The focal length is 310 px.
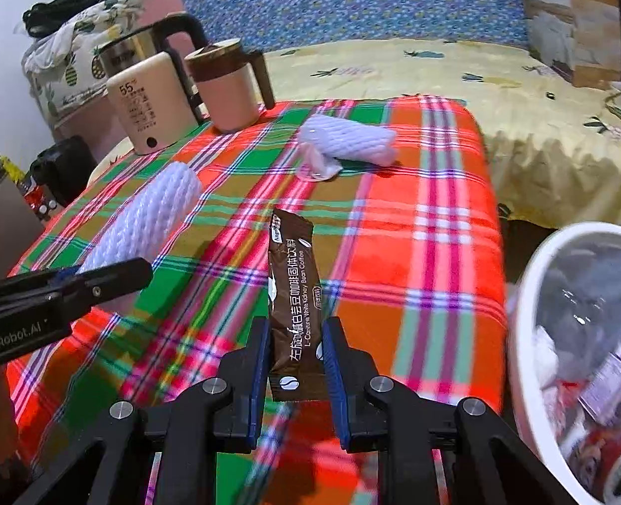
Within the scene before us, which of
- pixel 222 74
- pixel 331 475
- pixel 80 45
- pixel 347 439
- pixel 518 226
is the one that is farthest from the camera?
pixel 80 45

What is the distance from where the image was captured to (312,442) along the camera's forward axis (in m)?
0.127

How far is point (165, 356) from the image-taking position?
0.175 metres

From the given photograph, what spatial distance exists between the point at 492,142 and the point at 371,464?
0.524 metres

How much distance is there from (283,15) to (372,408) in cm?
151.9

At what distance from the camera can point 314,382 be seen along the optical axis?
4.36 inches

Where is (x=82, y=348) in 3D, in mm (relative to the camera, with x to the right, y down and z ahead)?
(-180, 77, 186)

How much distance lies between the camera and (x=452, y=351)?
146 mm

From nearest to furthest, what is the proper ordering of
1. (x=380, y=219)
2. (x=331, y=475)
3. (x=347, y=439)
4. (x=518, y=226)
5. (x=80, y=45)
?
(x=347, y=439) → (x=331, y=475) → (x=380, y=219) → (x=518, y=226) → (x=80, y=45)

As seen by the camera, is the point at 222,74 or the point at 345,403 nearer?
the point at 345,403

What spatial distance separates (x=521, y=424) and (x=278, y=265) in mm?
149

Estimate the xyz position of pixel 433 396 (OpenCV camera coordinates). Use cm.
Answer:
(6.2, 7.1, 13.2)

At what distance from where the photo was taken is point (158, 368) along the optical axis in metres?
0.169

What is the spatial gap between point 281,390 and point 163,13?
1720 mm

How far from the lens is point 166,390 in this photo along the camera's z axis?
15.7 cm

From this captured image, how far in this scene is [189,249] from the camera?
245mm

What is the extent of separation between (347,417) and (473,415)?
0.111ft

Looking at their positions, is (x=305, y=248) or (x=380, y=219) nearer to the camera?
(x=305, y=248)

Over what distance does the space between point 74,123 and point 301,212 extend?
1264mm

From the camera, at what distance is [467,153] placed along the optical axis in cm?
27.2

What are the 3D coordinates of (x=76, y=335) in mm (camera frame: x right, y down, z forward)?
(-196, 70, 196)

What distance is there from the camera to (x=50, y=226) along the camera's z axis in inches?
13.96
